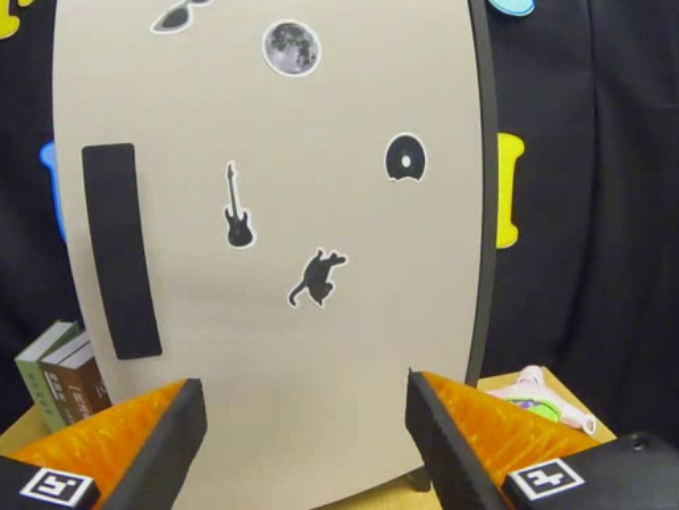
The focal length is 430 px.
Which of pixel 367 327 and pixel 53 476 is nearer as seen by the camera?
pixel 53 476

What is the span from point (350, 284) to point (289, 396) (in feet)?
0.404

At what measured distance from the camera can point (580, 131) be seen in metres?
1.063

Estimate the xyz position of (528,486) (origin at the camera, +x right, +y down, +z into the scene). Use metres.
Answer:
(0.041, 0.059, 0.074)

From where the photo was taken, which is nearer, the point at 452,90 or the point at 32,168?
the point at 452,90

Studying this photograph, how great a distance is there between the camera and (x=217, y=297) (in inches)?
11.71

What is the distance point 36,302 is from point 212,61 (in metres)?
0.787

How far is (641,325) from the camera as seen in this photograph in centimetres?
101.0

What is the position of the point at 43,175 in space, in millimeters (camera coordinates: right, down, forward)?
(-567, -157, 680)

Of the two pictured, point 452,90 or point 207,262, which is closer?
point 207,262

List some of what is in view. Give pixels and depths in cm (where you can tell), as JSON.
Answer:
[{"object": "tall white cabinet", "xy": [275, 182], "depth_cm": 29.7}, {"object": "black vertical handle", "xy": [121, 251]}]

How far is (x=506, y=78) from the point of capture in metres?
0.984

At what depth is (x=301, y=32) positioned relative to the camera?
0.275 meters

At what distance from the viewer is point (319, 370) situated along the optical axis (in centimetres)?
36.1

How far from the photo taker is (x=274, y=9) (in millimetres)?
260

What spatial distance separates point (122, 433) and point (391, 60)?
0.338 meters

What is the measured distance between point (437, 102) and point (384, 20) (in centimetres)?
9.4

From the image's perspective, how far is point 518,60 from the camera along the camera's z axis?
97.0 centimetres
